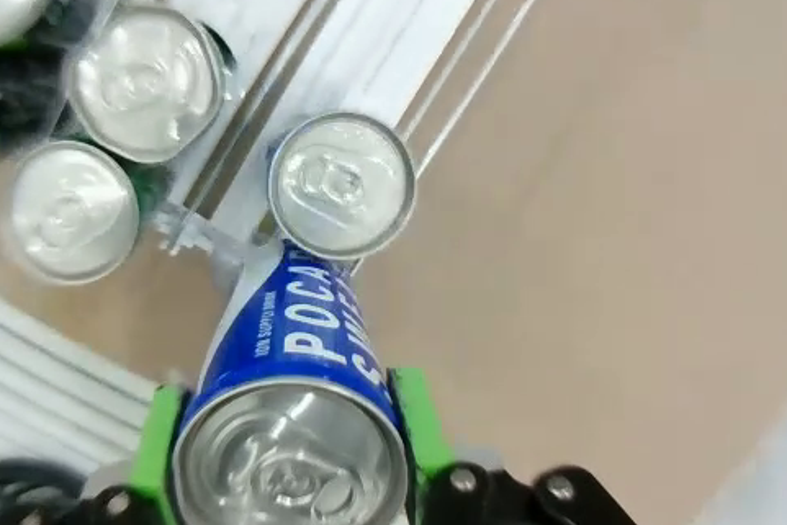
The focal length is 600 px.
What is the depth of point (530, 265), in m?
0.377
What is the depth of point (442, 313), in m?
0.378
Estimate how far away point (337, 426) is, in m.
0.113
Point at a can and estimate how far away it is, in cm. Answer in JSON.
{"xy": [342, 180], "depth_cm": 20.0}
